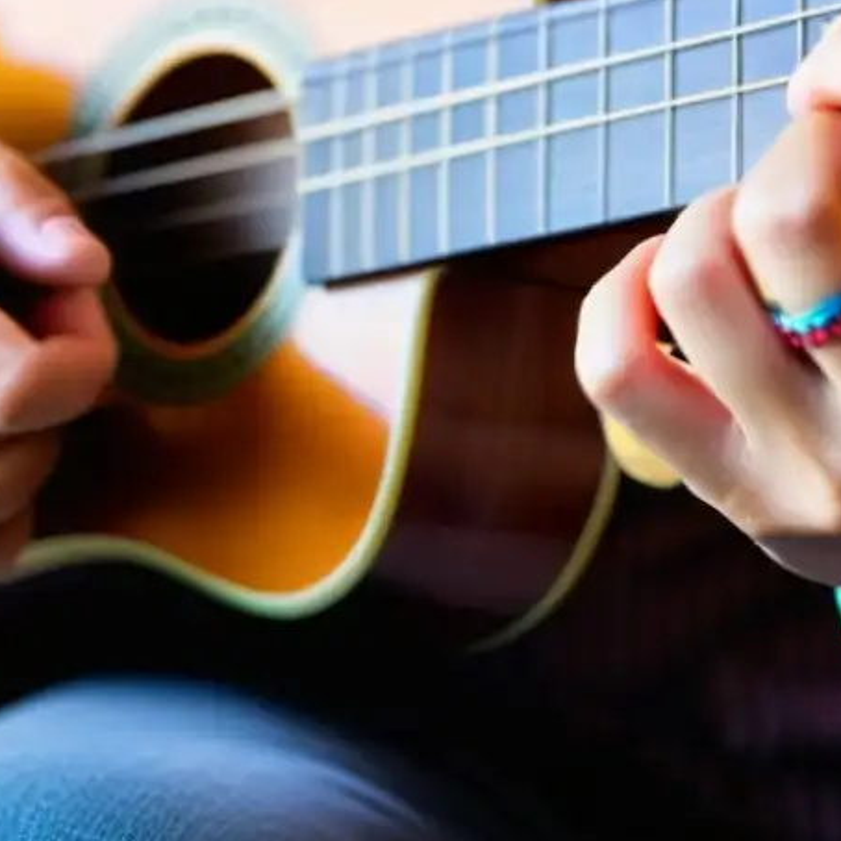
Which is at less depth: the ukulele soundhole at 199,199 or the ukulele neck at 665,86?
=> Going with the ukulele neck.
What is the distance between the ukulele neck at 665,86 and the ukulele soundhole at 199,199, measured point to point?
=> Close to 190 millimeters.
